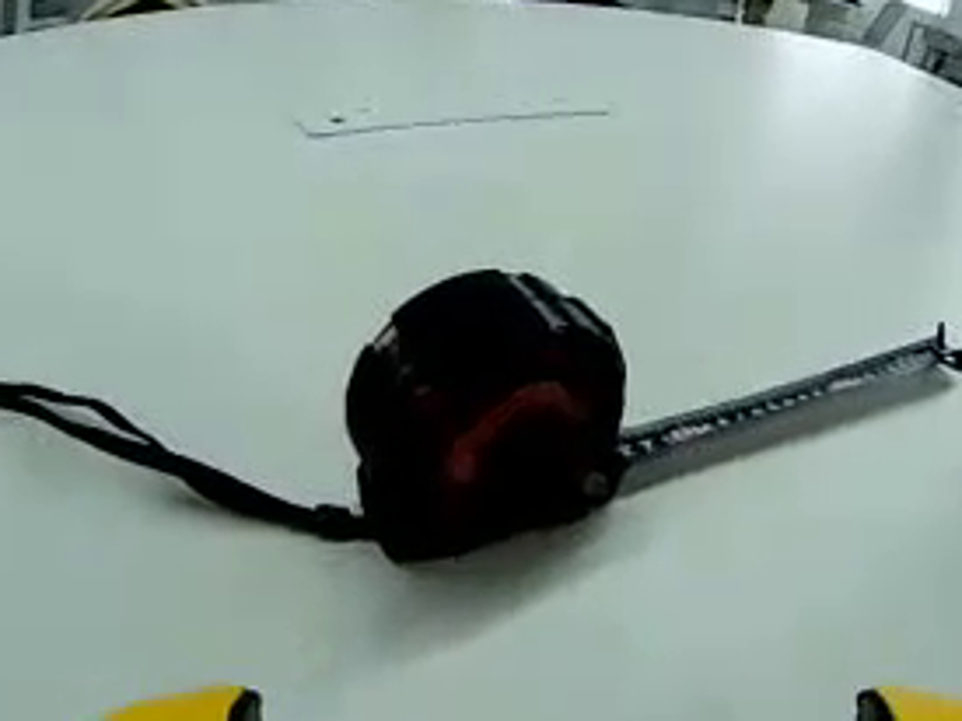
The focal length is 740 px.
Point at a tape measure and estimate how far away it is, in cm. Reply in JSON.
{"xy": [487, 393], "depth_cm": 19.6}
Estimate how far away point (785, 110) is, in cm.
86.5
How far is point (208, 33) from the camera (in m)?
0.731
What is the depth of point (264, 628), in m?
0.194
